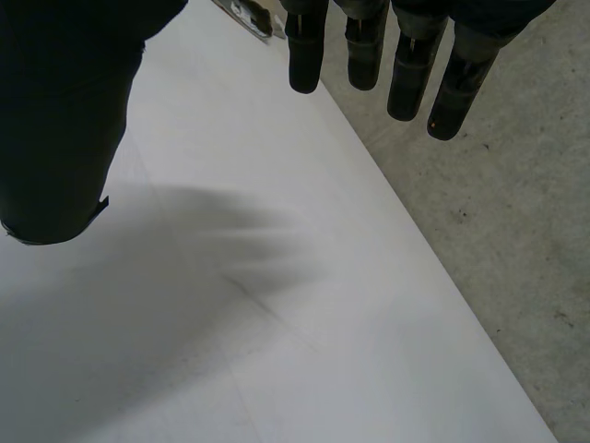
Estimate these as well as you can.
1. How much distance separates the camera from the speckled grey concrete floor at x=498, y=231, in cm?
58.9 cm
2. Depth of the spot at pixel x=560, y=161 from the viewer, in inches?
21.4 in
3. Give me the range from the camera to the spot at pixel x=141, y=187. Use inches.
7.8 in
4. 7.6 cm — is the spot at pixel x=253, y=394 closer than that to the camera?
no
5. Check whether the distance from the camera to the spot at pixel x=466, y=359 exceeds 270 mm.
yes
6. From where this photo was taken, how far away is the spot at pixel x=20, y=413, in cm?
11.0 cm
